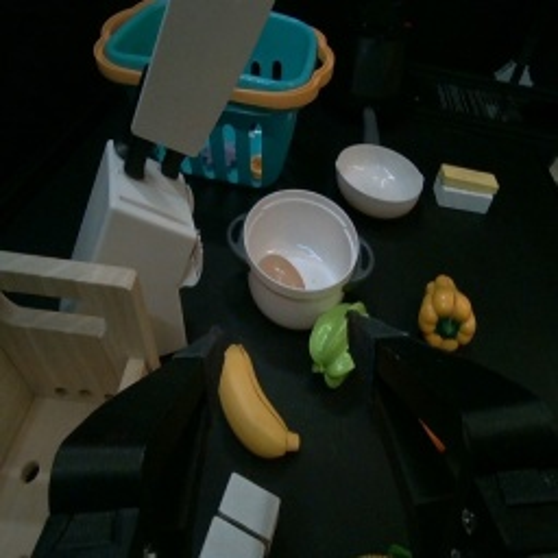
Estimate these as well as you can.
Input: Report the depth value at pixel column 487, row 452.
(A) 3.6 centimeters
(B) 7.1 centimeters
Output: (B) 7.1 centimeters
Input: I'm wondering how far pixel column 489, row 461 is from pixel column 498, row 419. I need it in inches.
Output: 0.3 inches
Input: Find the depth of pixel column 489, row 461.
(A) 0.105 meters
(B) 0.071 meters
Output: (B) 0.071 meters
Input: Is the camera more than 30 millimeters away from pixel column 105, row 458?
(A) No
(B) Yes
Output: (B) Yes
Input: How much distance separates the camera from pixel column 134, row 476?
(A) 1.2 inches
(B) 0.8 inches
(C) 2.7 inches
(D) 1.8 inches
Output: (C) 2.7 inches
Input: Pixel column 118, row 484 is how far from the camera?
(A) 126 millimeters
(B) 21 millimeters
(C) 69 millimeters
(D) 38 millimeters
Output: (C) 69 millimeters
